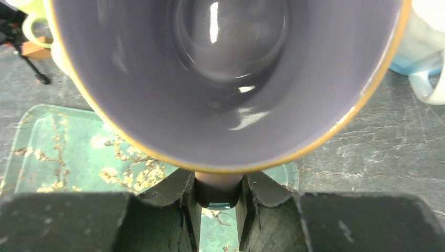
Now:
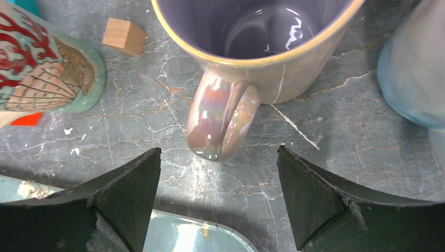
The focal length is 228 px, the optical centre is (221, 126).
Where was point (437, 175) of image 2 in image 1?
[415, 109]
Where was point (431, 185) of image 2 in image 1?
[410, 115]
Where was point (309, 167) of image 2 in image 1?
on the gripper
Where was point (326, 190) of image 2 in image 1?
on the gripper
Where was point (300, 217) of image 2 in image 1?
on the gripper
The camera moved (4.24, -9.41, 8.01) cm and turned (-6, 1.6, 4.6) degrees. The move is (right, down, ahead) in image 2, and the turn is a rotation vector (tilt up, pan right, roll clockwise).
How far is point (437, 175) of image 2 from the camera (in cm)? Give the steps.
In image 1: (415, 109)
Lens distortion: small
Without the rotation = (415, 109) rotated by (6, -1.6, -4.6) degrees = (404, 70)
Disparity in y = 70 − 175 = -105 px
Pixels from centre = 70 − 126 = -56 px
Depth = (focal length × move down − pixels from centre × move ahead) / disparity = (228 × (-9.41) − (-56) × 8.01) / (-105) = (-2145.48 − (-448.56)) / (-105) = -1696.92 / (-105) = 16.2 cm
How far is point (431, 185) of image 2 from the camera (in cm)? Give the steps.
In image 1: (410, 115)
Lens distortion: small
Without the rotation = (410, 115) rotated by (6, -1.6, -4.6) degrees = (400, 77)
Disparity in y = 77 − 185 = -108 px
Pixels from centre = 77 − 126 = -49 px
Depth = (focal length × move down − pixels from centre × move ahead) / disparity = (228 × (-9.41) − (-49) × 8.01) / (-108) = (-2145.48 − (-392.49)) / (-108) = -1752.99 / (-108) = 16.2 cm
